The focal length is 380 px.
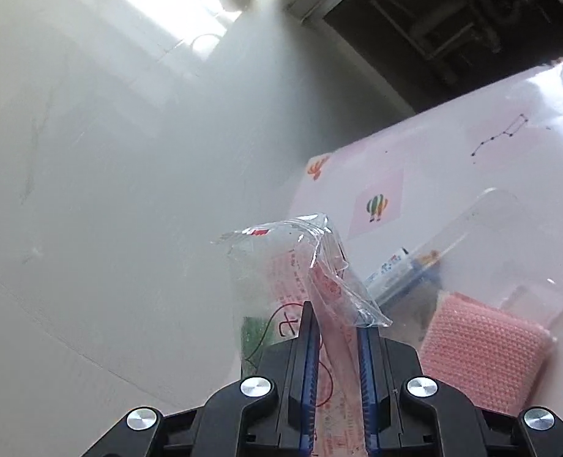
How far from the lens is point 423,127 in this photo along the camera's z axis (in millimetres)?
514

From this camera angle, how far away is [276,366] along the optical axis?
0.286ft

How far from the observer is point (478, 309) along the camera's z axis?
0.21m

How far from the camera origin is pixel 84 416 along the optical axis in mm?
446

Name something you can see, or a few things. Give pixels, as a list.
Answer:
- crumpled clear plastic wrapper (300,274)

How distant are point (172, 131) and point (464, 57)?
4.116 ft

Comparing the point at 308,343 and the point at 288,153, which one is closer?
the point at 308,343

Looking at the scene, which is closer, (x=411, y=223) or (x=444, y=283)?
(x=444, y=283)

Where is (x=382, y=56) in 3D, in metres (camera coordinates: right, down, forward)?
(0.337, -0.610, 1.195)

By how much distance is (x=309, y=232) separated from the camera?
12.6cm

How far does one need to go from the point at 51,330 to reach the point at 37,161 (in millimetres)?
269

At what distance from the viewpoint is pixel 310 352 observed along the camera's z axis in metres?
0.09

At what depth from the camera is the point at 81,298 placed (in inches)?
20.07

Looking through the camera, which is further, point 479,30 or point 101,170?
point 479,30

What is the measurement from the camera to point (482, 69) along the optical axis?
1.30 m

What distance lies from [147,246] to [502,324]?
541mm

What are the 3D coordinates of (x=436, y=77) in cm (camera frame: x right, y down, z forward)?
(64.4, -65.3, 141.8)

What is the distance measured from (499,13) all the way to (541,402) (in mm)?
1378
